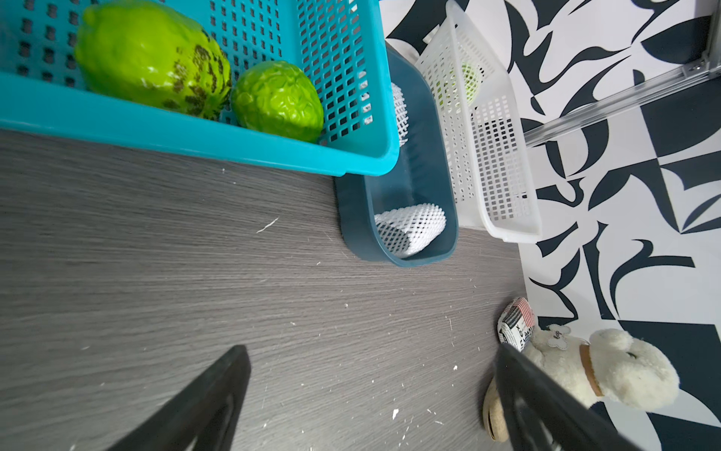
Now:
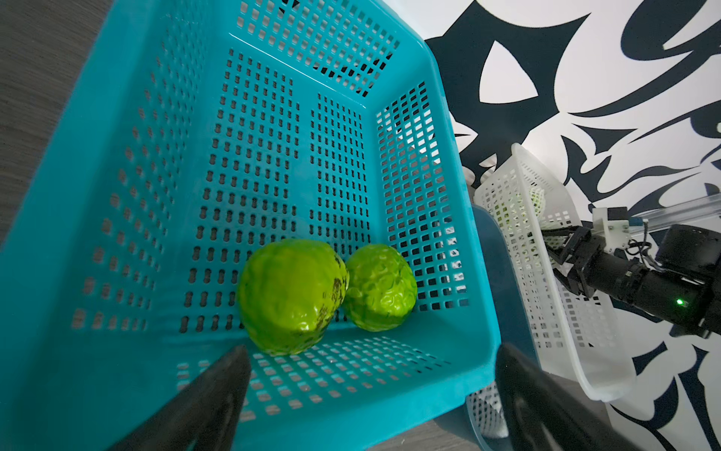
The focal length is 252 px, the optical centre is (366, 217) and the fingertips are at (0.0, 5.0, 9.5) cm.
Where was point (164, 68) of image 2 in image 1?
out of view
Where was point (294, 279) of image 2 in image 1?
[134, 20]
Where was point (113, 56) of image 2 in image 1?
out of view
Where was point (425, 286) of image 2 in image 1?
[336, 117]
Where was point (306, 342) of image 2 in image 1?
[166, 105]
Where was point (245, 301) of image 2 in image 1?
[81, 52]
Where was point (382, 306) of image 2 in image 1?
[273, 107]
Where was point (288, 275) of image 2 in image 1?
[125, 15]
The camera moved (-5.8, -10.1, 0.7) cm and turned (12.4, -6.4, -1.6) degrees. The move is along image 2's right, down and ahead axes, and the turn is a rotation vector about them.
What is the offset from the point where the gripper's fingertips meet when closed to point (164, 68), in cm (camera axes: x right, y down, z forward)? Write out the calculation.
Match in image 1: out of view, so can't triangulate
Estimated depth ≈ 13.9 cm
Right of the camera ≈ -11.2 cm
Down from the camera ≈ -7.7 cm
From the fingertips = (right, down, depth) - fingertips = (-11.2, -7.7, 13.9) - (0.0, 5.0, 9.5) = (-11.2, -12.7, 4.4) cm
Would closing now pinch that exact spot? no
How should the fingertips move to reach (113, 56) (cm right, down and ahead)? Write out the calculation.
Match in image 1: out of view, so can't triangulate
Estimated depth ≈ 10.3 cm
Right of the camera ≈ -10.4 cm
Down from the camera ≈ -6.1 cm
From the fingertips = (right, down, depth) - fingertips = (-10.4, -6.1, 10.3) - (0.0, 5.0, 9.5) = (-10.4, -11.1, 0.8) cm
Would closing now pinch that exact spot? no
